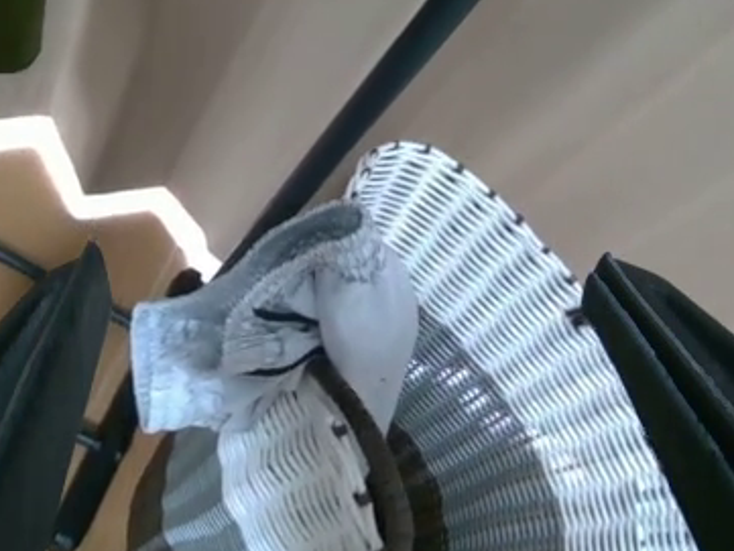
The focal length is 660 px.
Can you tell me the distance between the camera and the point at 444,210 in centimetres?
64.8

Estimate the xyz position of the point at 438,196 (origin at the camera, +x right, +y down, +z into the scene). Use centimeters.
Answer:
(6.6, -7.5, 64.2)

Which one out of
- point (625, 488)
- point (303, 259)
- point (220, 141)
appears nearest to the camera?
point (303, 259)

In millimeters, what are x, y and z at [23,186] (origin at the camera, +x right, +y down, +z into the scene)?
(-403, -106, 741)

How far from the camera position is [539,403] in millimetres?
649

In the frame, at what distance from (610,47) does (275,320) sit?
1.623 feet

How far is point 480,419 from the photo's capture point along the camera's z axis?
709mm

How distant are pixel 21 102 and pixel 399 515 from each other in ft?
2.320

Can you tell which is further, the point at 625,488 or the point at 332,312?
the point at 625,488

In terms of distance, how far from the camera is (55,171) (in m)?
0.772

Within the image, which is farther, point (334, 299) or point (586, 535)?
point (586, 535)

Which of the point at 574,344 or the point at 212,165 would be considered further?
the point at 212,165

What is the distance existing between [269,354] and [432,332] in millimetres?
364

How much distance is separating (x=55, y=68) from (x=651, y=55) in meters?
0.659

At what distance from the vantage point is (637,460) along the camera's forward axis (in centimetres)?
57.7

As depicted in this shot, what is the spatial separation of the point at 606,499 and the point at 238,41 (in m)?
0.588

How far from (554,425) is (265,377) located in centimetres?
34.5

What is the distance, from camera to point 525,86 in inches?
28.80

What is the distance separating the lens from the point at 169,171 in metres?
0.871

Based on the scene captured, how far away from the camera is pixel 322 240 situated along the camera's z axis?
13.72 inches

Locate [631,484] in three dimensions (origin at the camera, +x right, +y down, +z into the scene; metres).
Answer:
(0.226, 0.181, 0.581)

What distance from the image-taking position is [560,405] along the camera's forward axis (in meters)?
0.627

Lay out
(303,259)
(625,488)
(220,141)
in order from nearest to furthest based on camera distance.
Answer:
1. (303,259)
2. (625,488)
3. (220,141)
